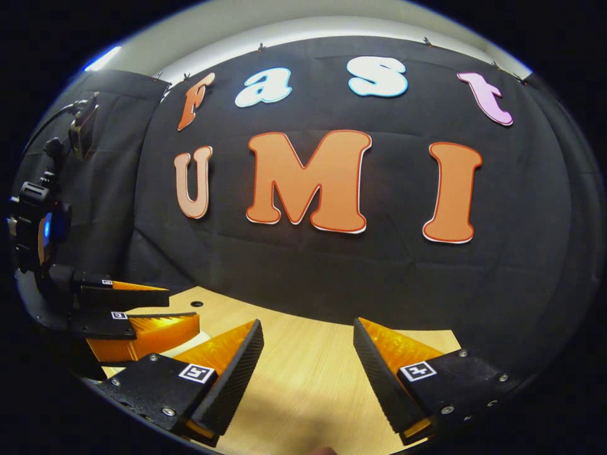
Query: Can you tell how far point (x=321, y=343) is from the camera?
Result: 506 mm
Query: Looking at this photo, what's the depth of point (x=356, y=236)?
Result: 521 mm
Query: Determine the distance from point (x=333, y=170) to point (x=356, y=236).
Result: 204 mm
